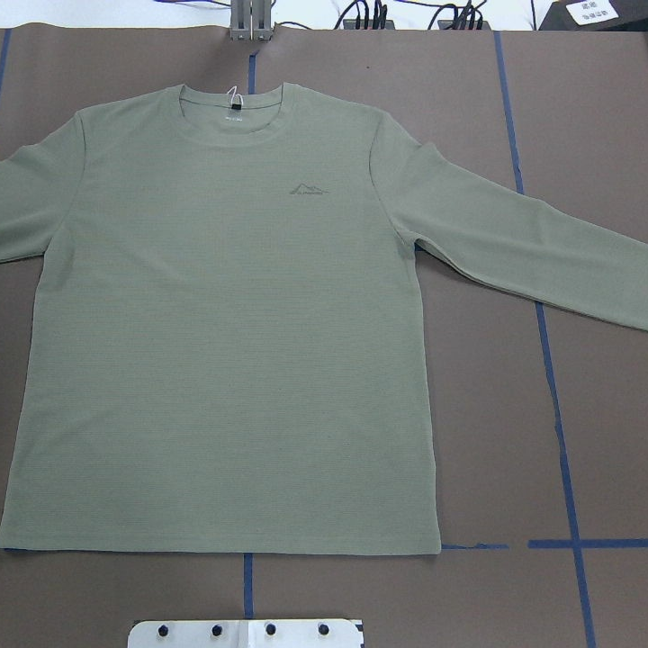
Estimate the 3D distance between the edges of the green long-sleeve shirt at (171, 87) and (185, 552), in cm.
68.5
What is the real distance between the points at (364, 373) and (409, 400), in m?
0.067
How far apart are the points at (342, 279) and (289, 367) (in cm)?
15.3
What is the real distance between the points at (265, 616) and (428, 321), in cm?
43.0
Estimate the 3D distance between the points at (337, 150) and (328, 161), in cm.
2.4
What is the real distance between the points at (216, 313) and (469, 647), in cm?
50.7
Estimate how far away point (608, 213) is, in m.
0.930
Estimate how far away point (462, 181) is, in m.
0.941
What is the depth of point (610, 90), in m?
1.008
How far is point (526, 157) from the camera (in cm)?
96.0
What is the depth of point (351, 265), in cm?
89.2
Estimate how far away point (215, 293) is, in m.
0.871
